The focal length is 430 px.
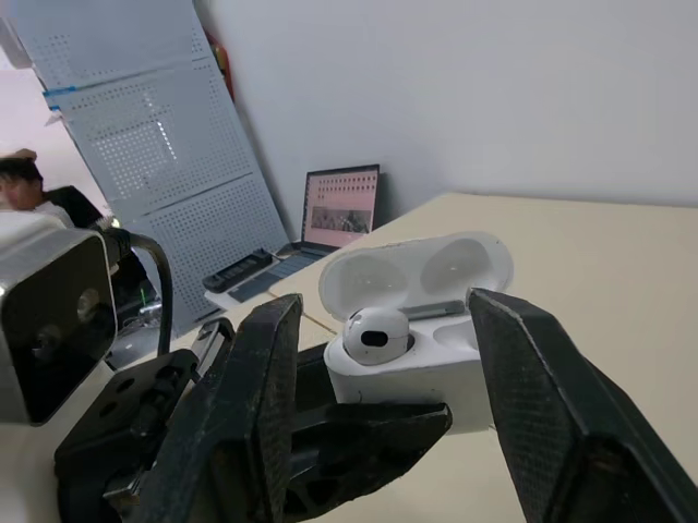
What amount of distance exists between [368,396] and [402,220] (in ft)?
2.201

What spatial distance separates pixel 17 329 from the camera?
0.298ft

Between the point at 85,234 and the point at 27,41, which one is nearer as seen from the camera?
the point at 85,234

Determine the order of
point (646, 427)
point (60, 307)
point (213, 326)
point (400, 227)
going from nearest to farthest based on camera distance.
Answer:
point (646, 427), point (60, 307), point (213, 326), point (400, 227)

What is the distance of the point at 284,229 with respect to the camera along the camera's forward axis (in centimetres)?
133.0

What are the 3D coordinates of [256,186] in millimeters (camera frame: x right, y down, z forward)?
(-274, -225, 1231)

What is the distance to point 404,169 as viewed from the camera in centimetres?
93.6

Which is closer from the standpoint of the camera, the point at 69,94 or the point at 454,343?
the point at 454,343

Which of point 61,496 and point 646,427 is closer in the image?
point 646,427

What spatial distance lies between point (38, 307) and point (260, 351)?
61 mm

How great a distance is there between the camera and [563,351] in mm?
69

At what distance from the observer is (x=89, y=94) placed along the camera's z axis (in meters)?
1.008

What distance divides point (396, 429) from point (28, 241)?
10.4 centimetres

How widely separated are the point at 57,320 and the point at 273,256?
0.985 m

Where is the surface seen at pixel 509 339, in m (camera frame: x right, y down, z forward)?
(0.030, 0.014, 0.079)

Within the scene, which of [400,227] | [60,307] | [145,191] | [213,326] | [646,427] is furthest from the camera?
[145,191]

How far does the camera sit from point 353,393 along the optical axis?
109 millimetres

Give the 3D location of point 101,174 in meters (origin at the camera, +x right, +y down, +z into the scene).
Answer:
(-0.618, -0.223, 1.040)

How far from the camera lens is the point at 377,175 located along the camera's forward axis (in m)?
0.916

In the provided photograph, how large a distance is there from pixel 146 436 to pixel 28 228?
2.44 inches

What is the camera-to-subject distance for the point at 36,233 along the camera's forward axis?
0.357 feet

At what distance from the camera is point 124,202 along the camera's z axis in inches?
42.14
